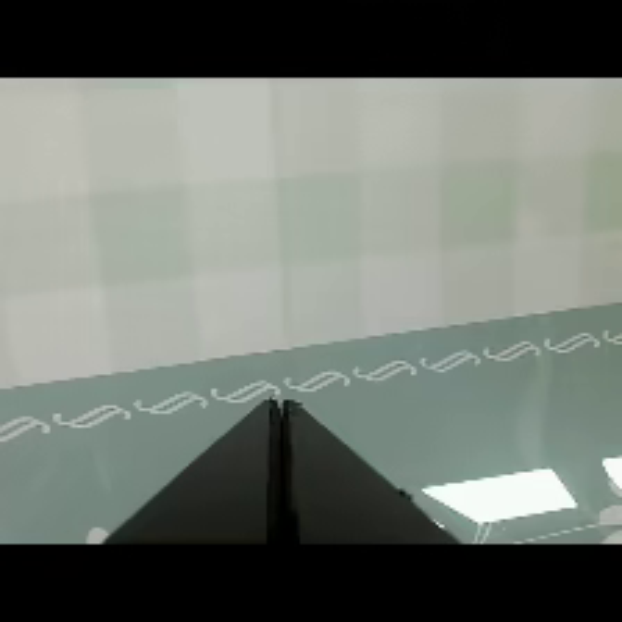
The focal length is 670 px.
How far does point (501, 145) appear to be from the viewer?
31.6 centimetres

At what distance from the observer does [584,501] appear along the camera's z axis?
38.3 cm

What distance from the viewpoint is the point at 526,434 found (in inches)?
14.22

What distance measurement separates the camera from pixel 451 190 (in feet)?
1.03

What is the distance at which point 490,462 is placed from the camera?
0.36 m

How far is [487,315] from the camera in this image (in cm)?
33.7

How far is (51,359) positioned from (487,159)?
0.720 ft

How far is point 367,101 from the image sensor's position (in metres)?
0.29

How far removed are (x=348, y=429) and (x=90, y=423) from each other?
0.406 feet

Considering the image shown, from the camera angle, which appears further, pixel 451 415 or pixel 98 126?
pixel 451 415

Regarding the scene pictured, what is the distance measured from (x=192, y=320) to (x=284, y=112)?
3.92 inches

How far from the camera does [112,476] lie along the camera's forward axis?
30.8 cm

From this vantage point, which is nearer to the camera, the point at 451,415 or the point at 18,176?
the point at 18,176

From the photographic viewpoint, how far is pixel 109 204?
0.28m

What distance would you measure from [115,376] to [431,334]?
0.504 feet

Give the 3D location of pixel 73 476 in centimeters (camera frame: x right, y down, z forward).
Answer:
(-9.8, 7.0, 30.3)

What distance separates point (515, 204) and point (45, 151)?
0.22 metres

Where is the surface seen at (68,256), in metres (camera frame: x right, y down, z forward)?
(-0.093, -0.027, 0.280)

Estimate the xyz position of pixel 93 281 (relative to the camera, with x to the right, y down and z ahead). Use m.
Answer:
(-0.084, -0.017, 0.285)

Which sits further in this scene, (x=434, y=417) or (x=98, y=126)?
(x=434, y=417)

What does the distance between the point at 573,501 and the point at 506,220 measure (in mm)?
171
